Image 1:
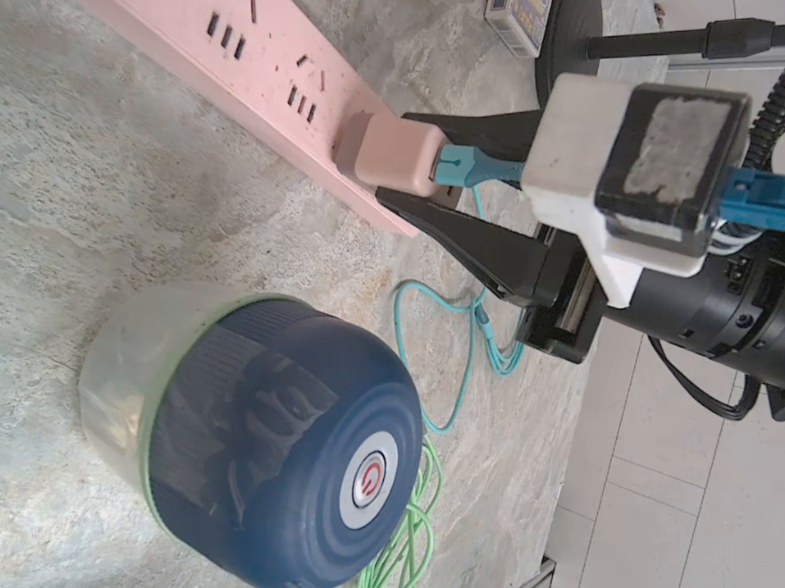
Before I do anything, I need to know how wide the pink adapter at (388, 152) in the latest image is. The pink adapter at (388, 152) in the latest image has a width of 0.036 m.
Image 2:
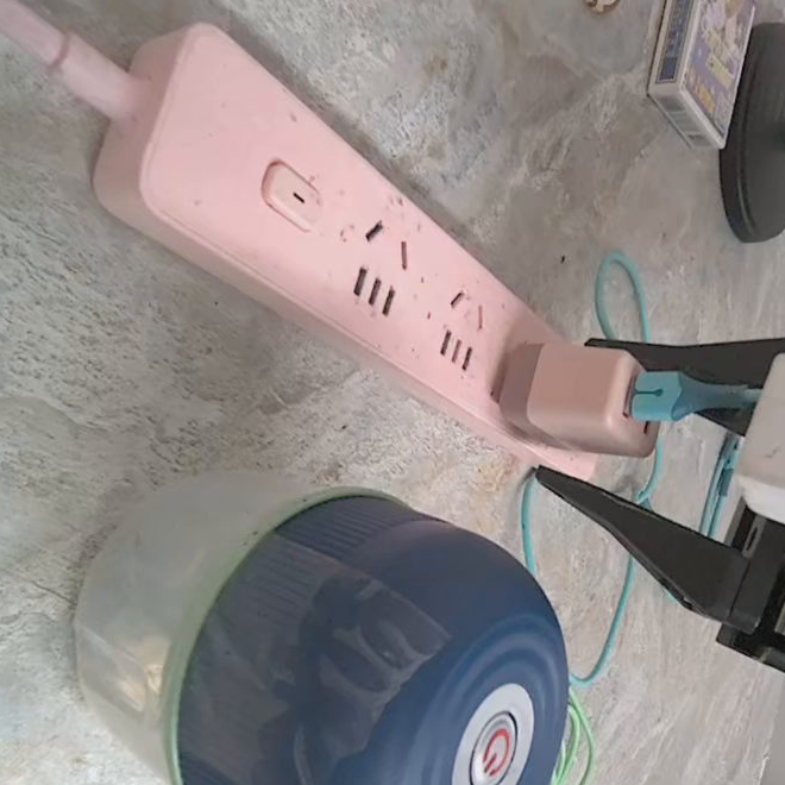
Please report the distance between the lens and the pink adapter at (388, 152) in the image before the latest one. The z-distance from the camera to the pink adapter at (388, 152) in the image before the latest one is 0.252 m.
